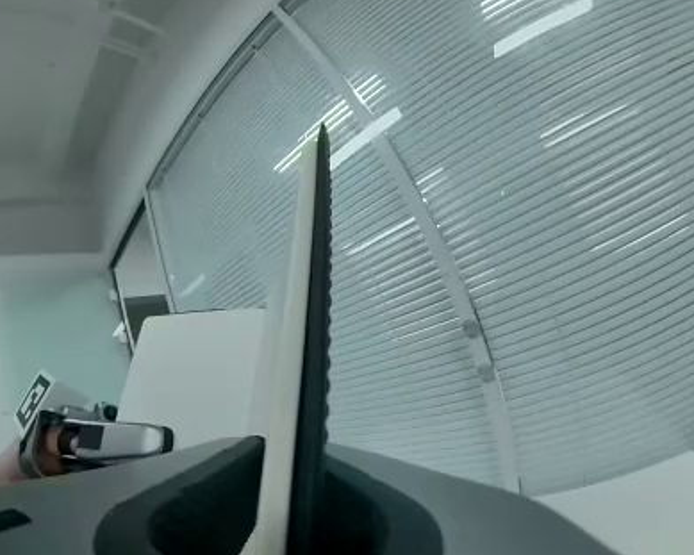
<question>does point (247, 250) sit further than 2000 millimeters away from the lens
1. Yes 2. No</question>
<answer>2</answer>
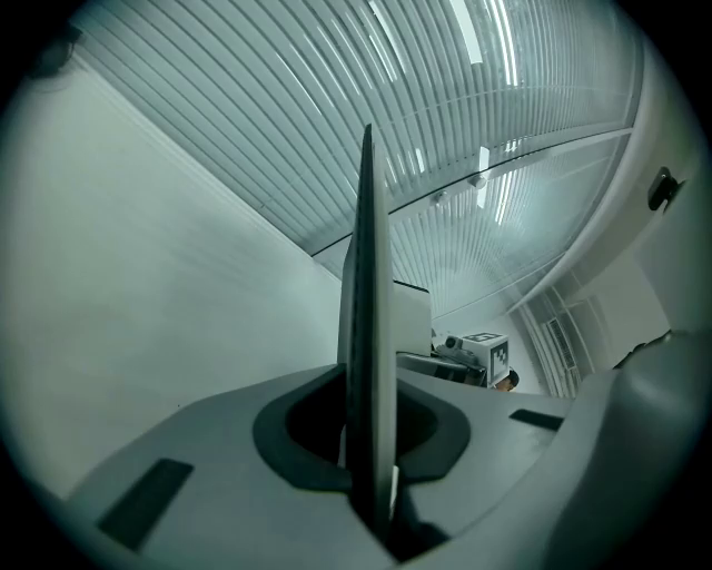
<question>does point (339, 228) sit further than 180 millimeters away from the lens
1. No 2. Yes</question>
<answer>2</answer>
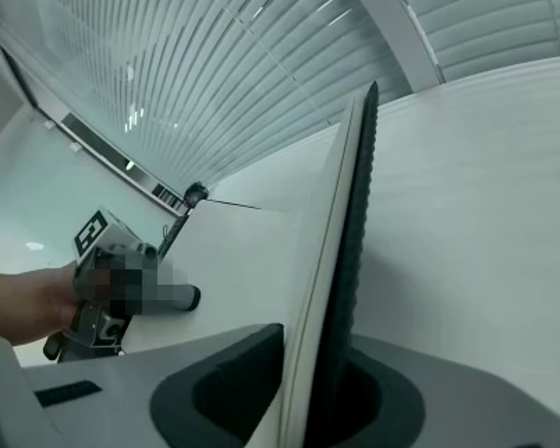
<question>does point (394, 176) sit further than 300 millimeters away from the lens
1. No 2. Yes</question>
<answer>1</answer>
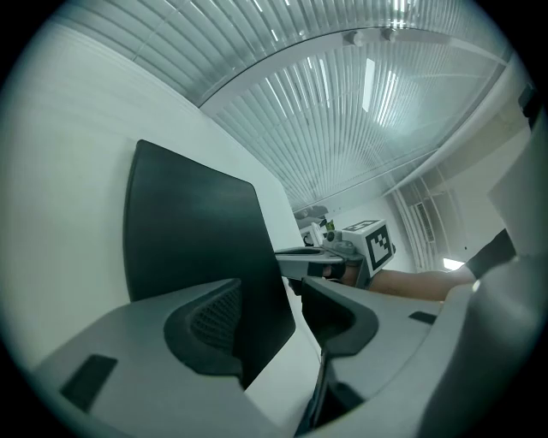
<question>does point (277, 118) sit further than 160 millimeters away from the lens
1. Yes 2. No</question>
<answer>1</answer>
